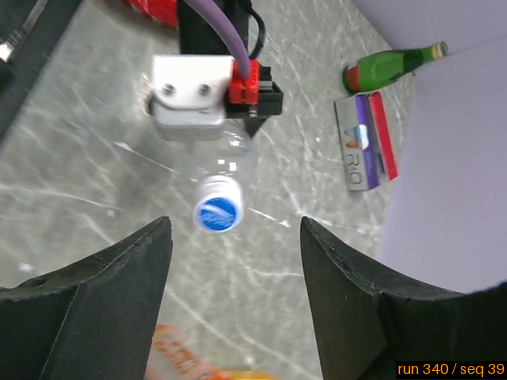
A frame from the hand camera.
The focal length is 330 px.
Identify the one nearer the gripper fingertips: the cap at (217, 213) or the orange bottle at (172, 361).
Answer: I'd say the cap.
